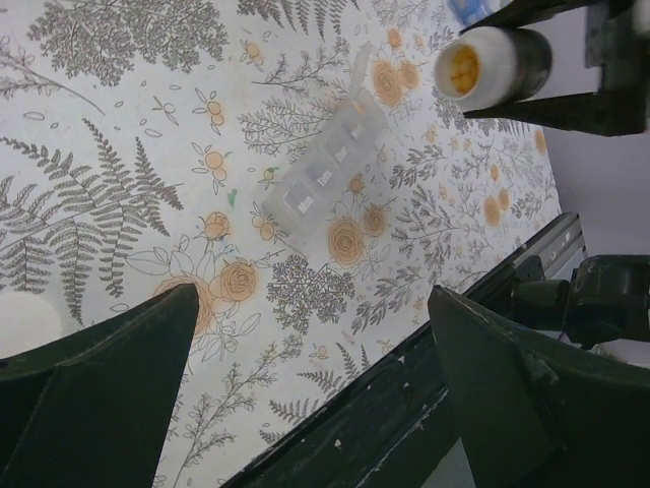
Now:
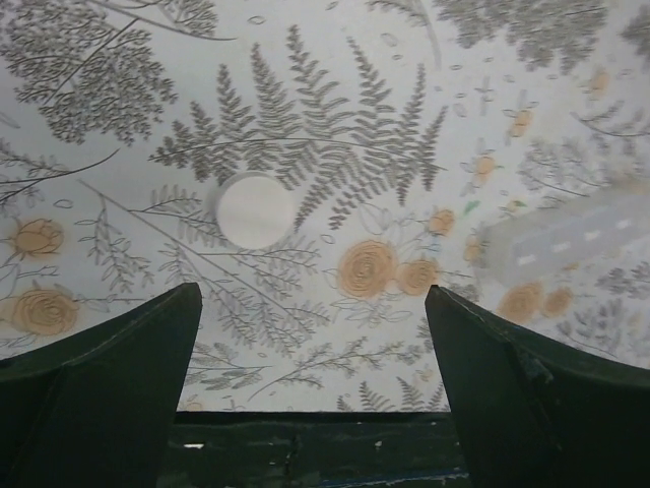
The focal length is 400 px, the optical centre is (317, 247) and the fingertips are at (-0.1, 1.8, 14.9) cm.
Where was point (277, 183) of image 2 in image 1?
[23, 294]
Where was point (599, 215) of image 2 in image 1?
[332, 137]
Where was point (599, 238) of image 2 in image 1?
[349, 152]
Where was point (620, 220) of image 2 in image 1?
[352, 130]
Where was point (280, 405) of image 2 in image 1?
[207, 485]
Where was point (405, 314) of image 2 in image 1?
[255, 318]
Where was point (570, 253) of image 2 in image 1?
[338, 178]
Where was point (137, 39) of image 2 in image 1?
out of view
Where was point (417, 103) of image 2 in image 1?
[108, 149]
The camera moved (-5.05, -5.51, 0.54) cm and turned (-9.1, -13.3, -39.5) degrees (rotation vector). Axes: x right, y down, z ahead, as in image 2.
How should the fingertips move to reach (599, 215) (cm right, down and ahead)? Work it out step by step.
In image 1: (332, 137)
Lens distortion: small
With the camera's turn undone = (332, 137) rotated by (9.1, 13.3, 39.5) degrees = (522, 134)
Shift in y = 134 - 215 = -81 px
Pixels from centre = 134 - 247 = -113 px
Depth = (focal length · move down - pixels from centre · move ahead) / shift = (400 · (-5.51) - (-113) · 0.54) / (-81) = (-2204 - (-61.02)) / (-81) = -2142.98 / (-81) = 26.5 cm
Right of the camera ≈ 19.1 cm
Down from the camera ≈ -2.2 cm
Offset = (right, down, depth) - fingertips = (19.1, -2.2, 26.5) - (-0.1, 1.8, 14.9) = (19.2, -4.0, 11.6) cm
Between the fingers? no
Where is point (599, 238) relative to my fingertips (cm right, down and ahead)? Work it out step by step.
In image 1: (349, 152)
Lens distortion: small
With the camera's turn undone = (349, 152) rotated by (9.1, 13.3, 39.5) degrees = (526, 159)
Shift in y = 159 - 238 = -79 px
Pixels from centre = 159 - 247 = -88 px
Depth = (focal length · move down - pixels from centre · move ahead) / shift = (400 · (-5.51) - (-88) · 0.54) / (-79) = (-2204 - (-47.52)) / (-79) = -2156.48 / (-79) = 27.3 cm
Right of the camera ≈ 19.6 cm
Down from the camera ≈ -0.6 cm
Offset = (right, down, depth) - fingertips = (19.6, -0.6, 27.3) - (-0.1, 1.8, 14.9) = (19.7, -2.4, 12.4) cm
Between the fingers? no
